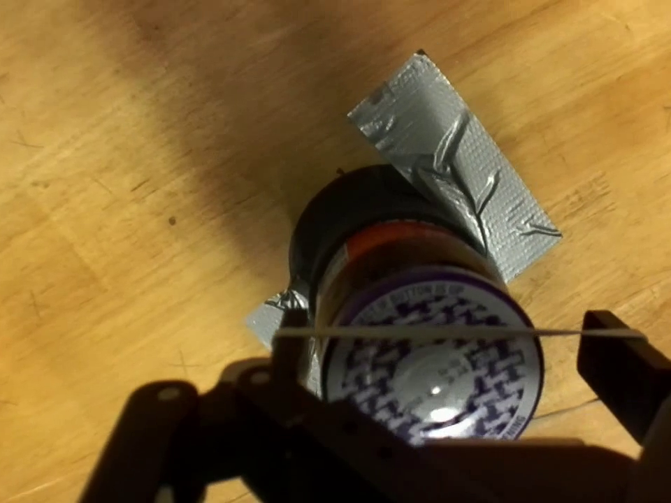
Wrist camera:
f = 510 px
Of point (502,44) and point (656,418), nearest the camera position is point (656,418).
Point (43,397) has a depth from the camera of 30.1 centimeters.
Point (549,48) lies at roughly 25.1 centimeters from the camera.
